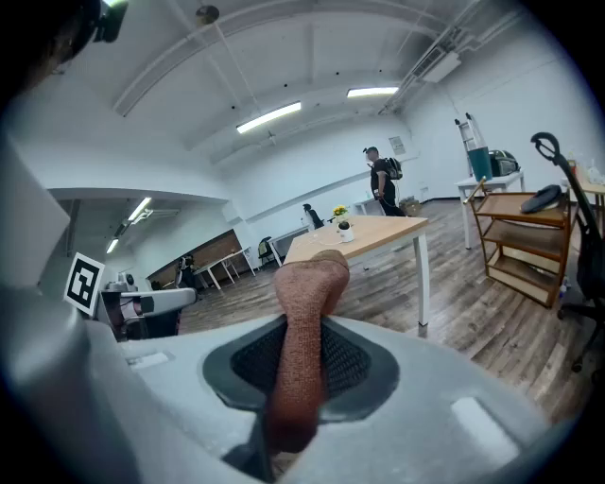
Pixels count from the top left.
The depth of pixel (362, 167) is 3.50 meters.
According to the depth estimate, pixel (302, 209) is 3.81 meters from the camera.
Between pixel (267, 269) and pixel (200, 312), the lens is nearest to pixel (200, 312).
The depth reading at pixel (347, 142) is 3.36 meters.
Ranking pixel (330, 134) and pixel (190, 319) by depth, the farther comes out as pixel (330, 134).
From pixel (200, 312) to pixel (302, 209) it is 3.50 meters.
